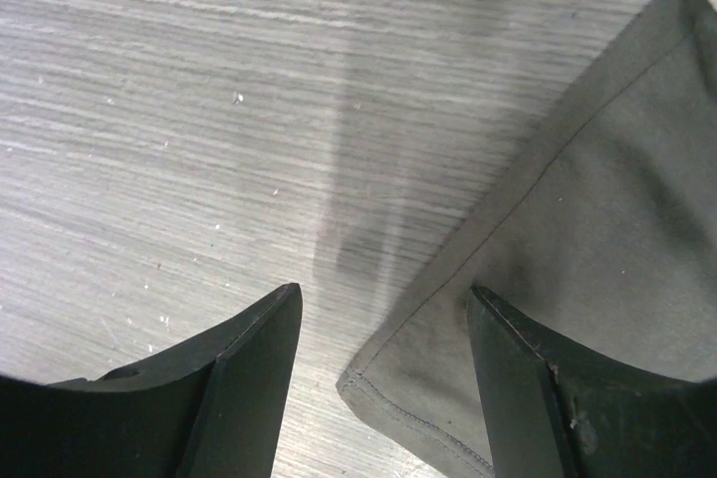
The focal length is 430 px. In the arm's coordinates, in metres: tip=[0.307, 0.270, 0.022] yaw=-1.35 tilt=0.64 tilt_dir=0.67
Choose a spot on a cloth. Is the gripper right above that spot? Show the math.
Cloth: pixel (650, 219)
Going straight down, the gripper lands at: (392, 283)
Gap right in the picture ≈ 0.081 m
Gap up in the picture ≈ 0.031 m
Picture right, in the arm's axes = (cos(yaw), sin(yaw)) = (cos(-1.35), sin(-1.35)) = (0.219, -0.976)
Picture up, in the arm's axes = (-sin(yaw), cos(yaw)) = (0.976, 0.219)
Move = gap right × picture right + gap up × picture up = 0.081 × (0.219, -0.976) + 0.031 × (0.976, 0.219) = (0.048, -0.072) m
Target = tip + move = (0.307, 0.270) + (0.048, -0.072) = (0.355, 0.198) m
Length of the move = √(0.048² + (-0.072)²) = 0.087 m
Lined up (within 0.02 m)? 0.087 ≥ 0.02, so no
